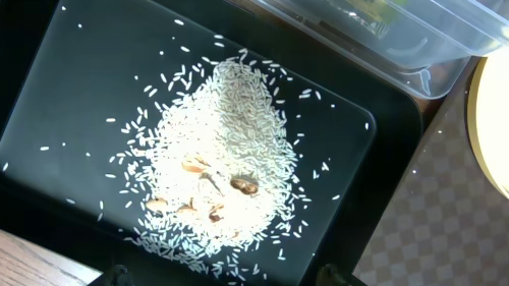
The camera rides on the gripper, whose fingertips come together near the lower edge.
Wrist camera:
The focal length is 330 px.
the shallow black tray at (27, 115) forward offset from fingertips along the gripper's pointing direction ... 156 mm
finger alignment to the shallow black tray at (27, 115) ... Left: 139 mm, up: 1 mm
